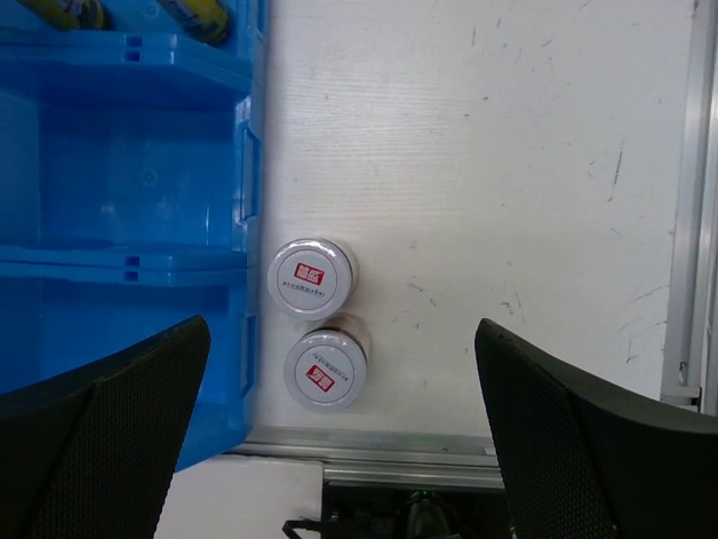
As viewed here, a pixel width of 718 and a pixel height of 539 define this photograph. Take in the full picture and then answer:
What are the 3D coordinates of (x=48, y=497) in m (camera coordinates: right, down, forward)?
(-0.052, 0.038, 0.073)

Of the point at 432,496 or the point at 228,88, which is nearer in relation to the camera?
the point at 228,88

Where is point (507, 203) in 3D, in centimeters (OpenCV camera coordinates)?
(13.4, -6.0, 40.5)

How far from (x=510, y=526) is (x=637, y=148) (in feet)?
1.204

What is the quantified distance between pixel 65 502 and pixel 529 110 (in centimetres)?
42.2

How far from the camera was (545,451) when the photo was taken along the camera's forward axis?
9.2 cm

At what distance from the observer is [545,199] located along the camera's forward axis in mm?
403

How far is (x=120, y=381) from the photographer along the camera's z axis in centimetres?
9.5

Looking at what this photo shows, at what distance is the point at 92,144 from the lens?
0.422 metres

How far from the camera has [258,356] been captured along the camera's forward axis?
0.425 meters

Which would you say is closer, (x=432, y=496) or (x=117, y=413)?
(x=117, y=413)

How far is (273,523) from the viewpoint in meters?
0.436

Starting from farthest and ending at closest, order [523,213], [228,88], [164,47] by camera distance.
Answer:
[523,213] > [228,88] > [164,47]

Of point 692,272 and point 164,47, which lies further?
point 692,272

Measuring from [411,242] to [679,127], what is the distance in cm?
25.5

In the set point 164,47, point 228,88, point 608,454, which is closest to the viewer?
point 608,454

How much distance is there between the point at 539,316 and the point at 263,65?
1.095 ft

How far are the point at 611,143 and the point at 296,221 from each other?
29.0 centimetres

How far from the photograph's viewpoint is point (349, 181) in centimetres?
41.3

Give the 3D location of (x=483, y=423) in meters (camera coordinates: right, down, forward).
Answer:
(0.118, 0.147, 0.421)

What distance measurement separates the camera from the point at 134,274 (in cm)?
31.6

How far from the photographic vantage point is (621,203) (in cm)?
39.8

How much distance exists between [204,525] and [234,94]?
41.0 centimetres
